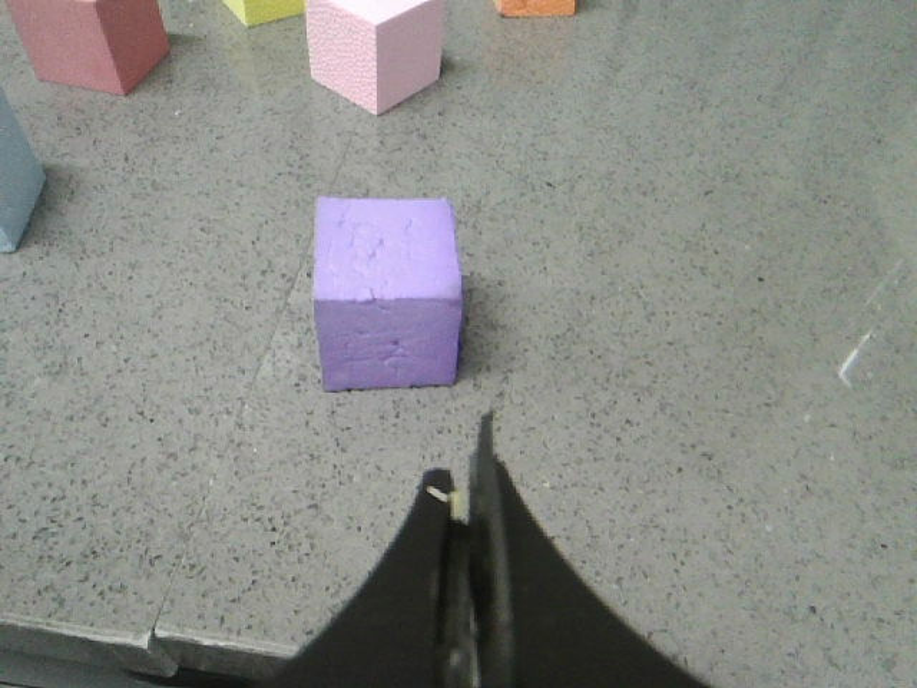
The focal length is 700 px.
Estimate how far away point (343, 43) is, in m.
0.431
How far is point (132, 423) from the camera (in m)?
0.295
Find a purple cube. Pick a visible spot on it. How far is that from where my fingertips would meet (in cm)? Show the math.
Where the fingertips would meet: at (472, 520), depth ~ 11.7 cm
Purple cube: at (387, 294), depth ~ 27.2 cm
Ahead = object depth - fingertip depth = 27.2 - 11.7 = 15.5 cm
Right of the fingertips ~ -2.9 cm
Down from the fingertips ~ -4.5 cm
Distance = sqrt(ahead**2 + right**2 + down**2) = sqrt(15.5**2 + (-2.9)**2 + (-4.5)**2) = 16.4 cm
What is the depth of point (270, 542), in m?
0.266
